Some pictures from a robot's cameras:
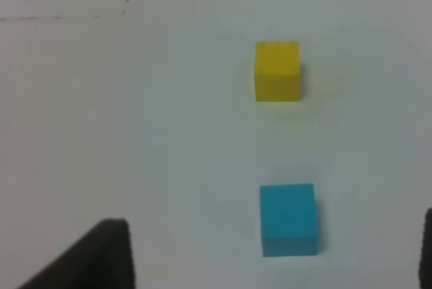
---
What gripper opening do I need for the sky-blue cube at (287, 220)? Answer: ~4.0 cm
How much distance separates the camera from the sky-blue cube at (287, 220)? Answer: ~34.1 cm
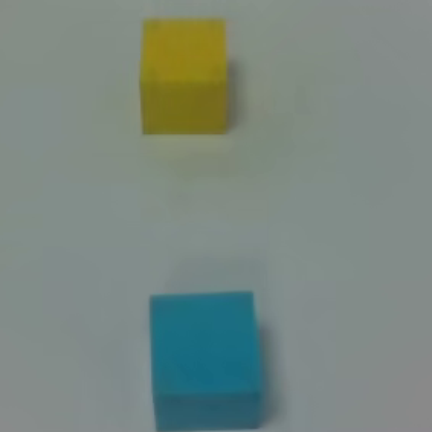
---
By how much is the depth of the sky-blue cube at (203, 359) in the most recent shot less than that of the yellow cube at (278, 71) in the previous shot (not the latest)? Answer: 8.5 cm
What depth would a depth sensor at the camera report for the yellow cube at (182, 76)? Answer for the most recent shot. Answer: ~42.6 cm
